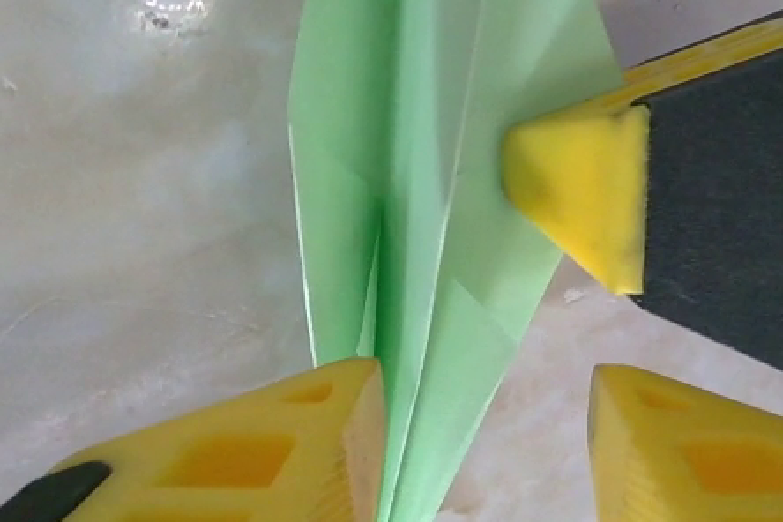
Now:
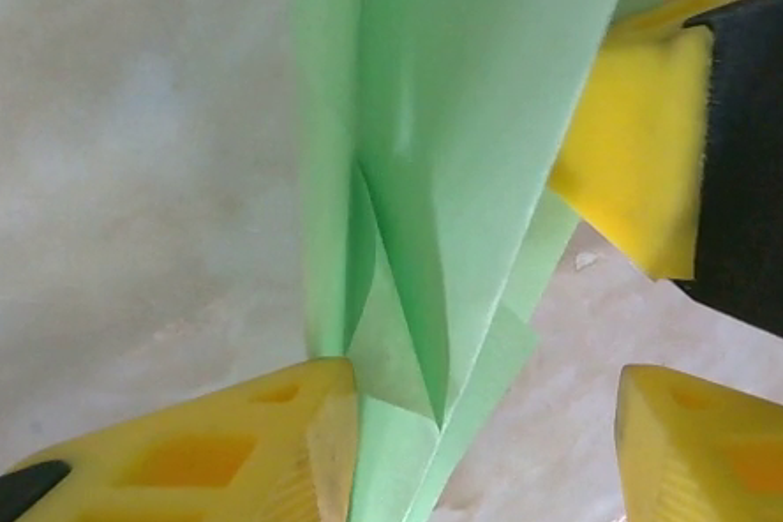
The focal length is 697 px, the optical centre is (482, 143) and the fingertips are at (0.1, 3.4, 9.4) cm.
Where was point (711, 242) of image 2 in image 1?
[655, 264]
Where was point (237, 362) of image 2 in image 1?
[283, 366]
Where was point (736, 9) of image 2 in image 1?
[665, 94]
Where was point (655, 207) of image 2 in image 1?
[612, 238]
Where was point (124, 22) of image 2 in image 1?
[215, 93]
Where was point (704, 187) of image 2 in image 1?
[648, 223]
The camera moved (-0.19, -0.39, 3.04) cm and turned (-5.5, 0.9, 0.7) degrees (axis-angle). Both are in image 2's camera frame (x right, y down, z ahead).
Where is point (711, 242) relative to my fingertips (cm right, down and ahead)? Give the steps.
Same point in image 1: (655, 264)
Lens distortion: small
Corrected for the turn = (655, 264) rotated by (5.5, -0.9, -0.7) degrees = (642, 194)
Shift in x = 642 - 711 = -69 px
Pixels from centre = 642 - 482 = 160 px
Depth = (focal length · move right - pixels from centre · move ahead) / shift = (697 · (-0.19) - 160 · 3.04) / (-69) = (-132.43 - 486.4) / (-69) = -618.83 / (-69) = 9.0 cm
Right of the camera = (x - centre x) · depth / focal length = (711 - 482) · 9.0 / 697 = 3.0 cm
Down from the camera = (y - centre y) · depth / focal length = (242 - 143) · 9.0 / 697 = 1.3 cm
Offset = (right, down, depth) - fingertips = (3.0, 1.3, 9.0) - (0.1, 3.4, 9.4) = (2.9, -2.1, -0.4) cm
Would closing now pinch that exact spot? no
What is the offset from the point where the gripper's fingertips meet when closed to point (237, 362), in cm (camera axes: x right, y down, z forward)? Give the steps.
Same point in image 1: (283, 366)
Lens distortion: small
Corrected for the turn = (283, 366) rotated by (5.5, -0.9, -0.7) degrees = (279, 297)
Shift in y = 297 - 362 = -65 px
Pixels from centre = 297 - 143 = 154 px
Depth = (focal length · move down - pixels from centre · move ahead) / shift = (697 · (-0.39) - 154 · 3.04) / (-65) = (-271.83 - 468.16) / (-65) = -739.99 / (-65) = 11.4 cm
Right of the camera = (x - centre x) · depth / focal length = (237 - 482) · 11.4 / 697 = -4.0 cm
Down from the camera = (y - centre y) · depth / focal length = (362 - 143) · 11.4 / 697 = 3.6 cm
Offset = (right, down, depth) - fingertips = (-4.0, 3.6, 11.4) - (0.1, 3.4, 9.4) = (-4.1, 0.2, 2.0) cm
Would closing now pinch that exact spot? no
